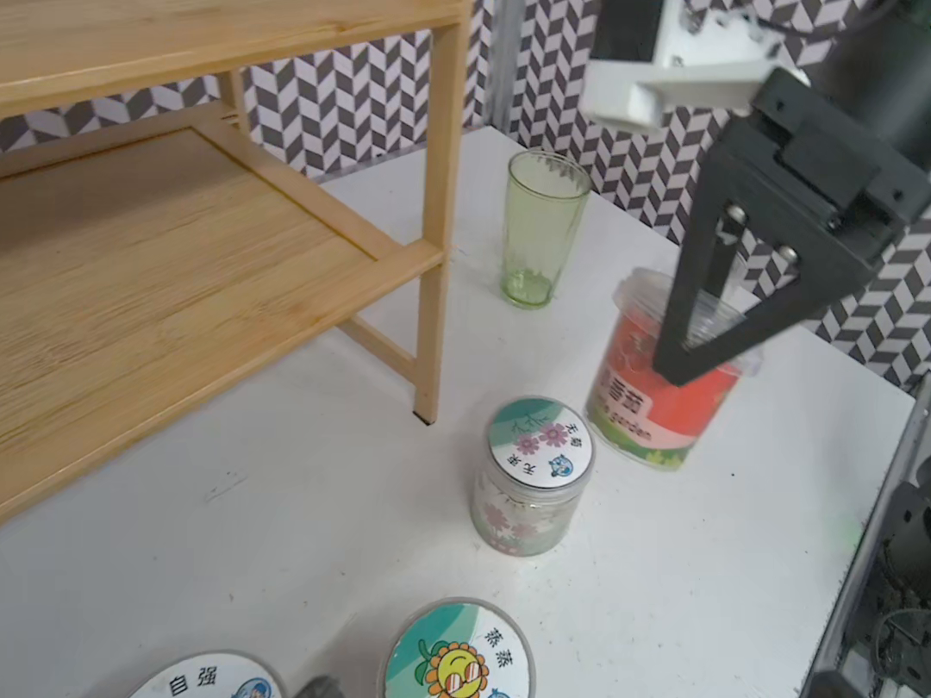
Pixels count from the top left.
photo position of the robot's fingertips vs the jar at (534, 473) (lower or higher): lower
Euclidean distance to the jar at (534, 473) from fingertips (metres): 0.30
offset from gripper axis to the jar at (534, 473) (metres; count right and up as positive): -0.01, -0.15
